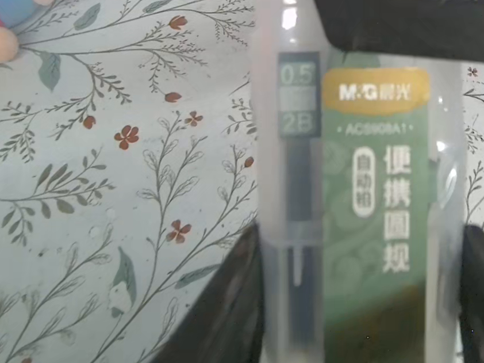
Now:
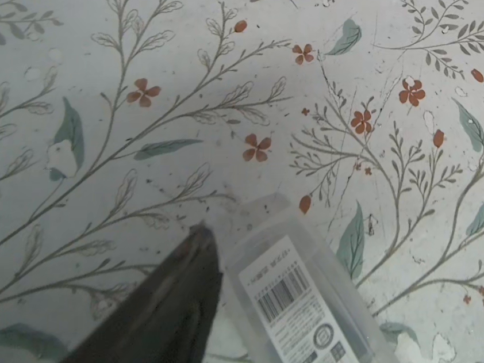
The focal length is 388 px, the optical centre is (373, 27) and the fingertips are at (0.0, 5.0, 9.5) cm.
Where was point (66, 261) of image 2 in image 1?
out of view
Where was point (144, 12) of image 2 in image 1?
[175, 166]
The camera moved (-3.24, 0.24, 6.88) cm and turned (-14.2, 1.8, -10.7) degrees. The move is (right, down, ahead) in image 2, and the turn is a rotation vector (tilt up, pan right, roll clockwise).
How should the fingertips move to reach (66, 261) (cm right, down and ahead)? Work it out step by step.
Same point in image 1: out of view, so can't triangulate
Estimated depth ≈ 16.2 cm
Right of the camera ≈ -12.8 cm
Down from the camera ≈ 9.2 cm
From the fingertips = (right, down, depth) − fingertips = (-12.8, 9.2, 16.2) − (0.0, 5.0, 9.5) = (-12.8, 4.2, 6.7) cm
If I closed now, would that point be between the fingertips? no
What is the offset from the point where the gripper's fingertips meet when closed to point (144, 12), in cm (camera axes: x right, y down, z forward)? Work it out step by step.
Same point in image 1: (175, 166)
Lens distortion: small, but non-square pixels can throw off triangulation
Estimated depth ≈ 21.1 cm
Right of the camera = (x − centre x) × depth / focal length = (144 − 373) × 21.1 / 388 = -12.5 cm
Down from the camera = (y − centre y) × depth / focal length = (12 − 27) × 21.1 / 388 = -0.8 cm
From the fingertips = (right, down, depth) − fingertips = (-12.5, -0.8, 21.1) − (0.0, 5.0, 9.5) = (-12.5, -5.8, 11.6) cm
If I closed now, would that point be between the fingertips? no
